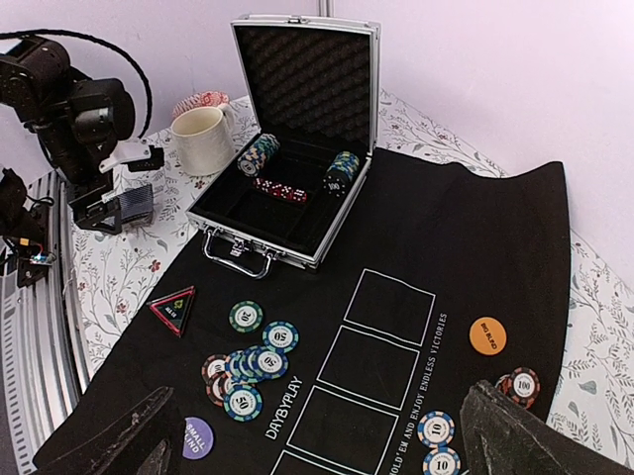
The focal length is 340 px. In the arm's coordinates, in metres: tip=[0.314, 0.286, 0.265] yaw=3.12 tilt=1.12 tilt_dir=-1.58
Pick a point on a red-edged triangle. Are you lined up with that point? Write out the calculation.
Red-edged triangle: pixel (172, 307)
Spot straight below the gripper: (331, 448)
Offset right in the image: about -0.193 m
Offset up in the image: about 0.160 m
Image right, in the arm's axes = (cos(yaw), sin(yaw)) = (cos(3.12), sin(3.12)) = (-1.000, 0.022)
Image up, in the arm's axes = (-sin(yaw), cos(yaw)) = (-0.022, -1.000)
Move = offset right * image right + offset up * image up = -0.193 * (-1.000, 0.022) + 0.160 * (-0.022, -1.000) = (0.189, -0.164) m
Goal = tip + move = (0.314, 0.286) + (0.189, -0.164) = (0.503, 0.122) m
Length of the move = sqrt(0.189^2 + (-0.164)^2) = 0.250 m
Lined up (within 0.02 m)? 0.250 >= 0.02, so no
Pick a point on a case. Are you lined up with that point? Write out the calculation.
Case: pixel (311, 68)
Spot straight below the gripper: (331, 448)
Offset right in the image: about -0.010 m
Offset up in the image: about 0.424 m
Image right, in the arm's axes = (cos(yaw), sin(yaw)) = (cos(3.12), sin(3.12)) = (-1.000, 0.022)
Image up, in the arm's axes = (-sin(yaw), cos(yaw)) = (-0.022, -1.000)
Move = offset right * image right + offset up * image up = -0.010 * (-1.000, 0.022) + 0.424 * (-0.022, -1.000) = (0.001, -0.424) m
Goal = tip + move = (0.314, 0.286) + (0.001, -0.424) = (0.315, -0.138) m
Length of the move = sqrt(0.001^2 + (-0.424)^2) = 0.424 m
Lined up (within 0.02 m)? 0.424 >= 0.02, so no
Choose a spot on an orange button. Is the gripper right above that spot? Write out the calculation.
Orange button: pixel (487, 333)
Spot straight below the gripper: (331, 448)
Offset right in the image: about 0.190 m
Offset up in the image: about 0.112 m
Image right, in the arm's axes = (cos(yaw), sin(yaw)) = (cos(3.12), sin(3.12)) = (-1.000, 0.022)
Image up, in the arm's axes = (-sin(yaw), cos(yaw)) = (-0.022, -1.000)
Move = offset right * image right + offset up * image up = 0.190 * (-1.000, 0.022) + 0.112 * (-0.022, -1.000) = (-0.192, -0.108) m
Goal = tip + move = (0.314, 0.286) + (-0.192, -0.108) = (0.122, 0.178) m
Length of the move = sqrt((-0.192)^2 + (-0.108)^2) = 0.220 m
Lined up (within 0.02 m)? 0.220 >= 0.02, so no
